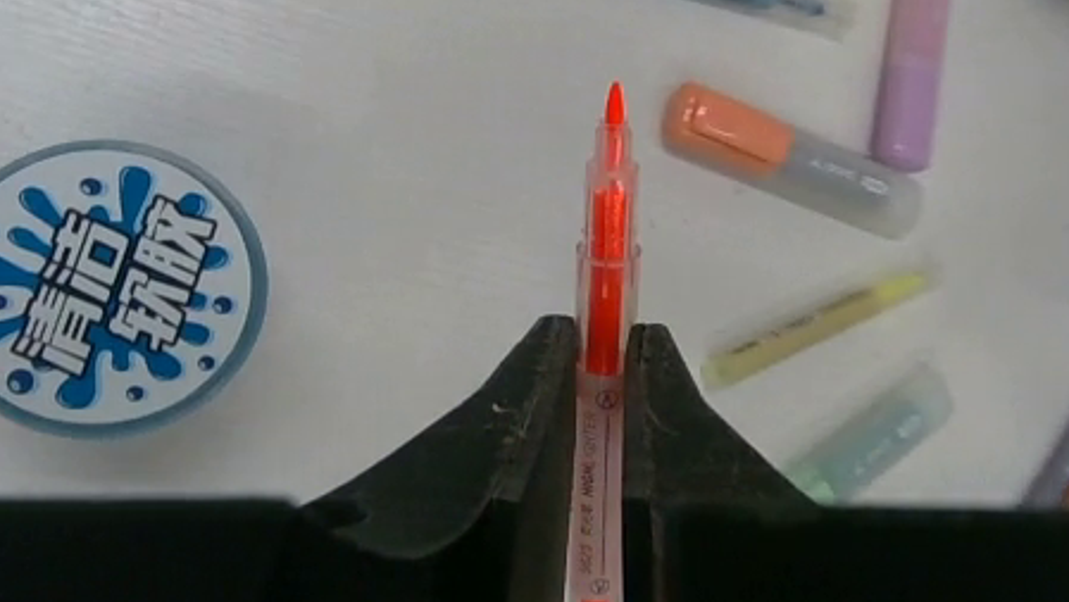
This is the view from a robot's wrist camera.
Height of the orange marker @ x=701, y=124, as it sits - 0.7 inches
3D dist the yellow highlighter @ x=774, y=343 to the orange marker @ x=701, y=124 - 3.4 inches
